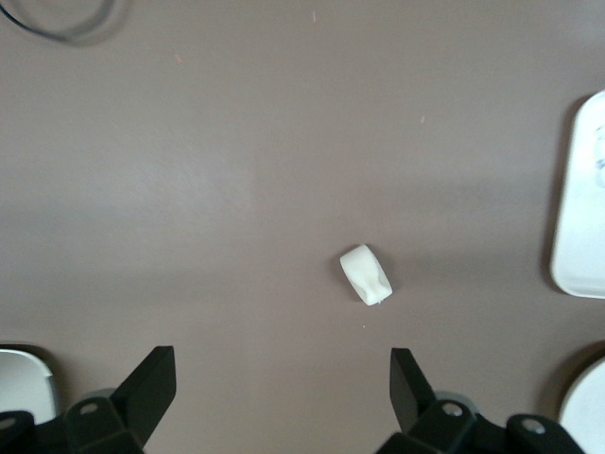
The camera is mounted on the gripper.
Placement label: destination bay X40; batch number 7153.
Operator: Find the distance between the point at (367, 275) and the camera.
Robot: approx. 0.393 meters
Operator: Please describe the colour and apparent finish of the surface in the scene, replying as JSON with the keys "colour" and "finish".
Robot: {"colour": "greyish-brown", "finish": "smooth"}
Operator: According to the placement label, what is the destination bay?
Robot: Bay X40
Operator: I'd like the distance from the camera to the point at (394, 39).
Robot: approx. 0.393 meters
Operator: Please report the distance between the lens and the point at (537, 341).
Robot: approx. 0.422 meters
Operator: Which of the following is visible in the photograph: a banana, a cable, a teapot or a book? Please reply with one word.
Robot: Cable
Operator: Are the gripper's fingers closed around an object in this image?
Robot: No, the gripper's fingers are apart and are not holding anything.
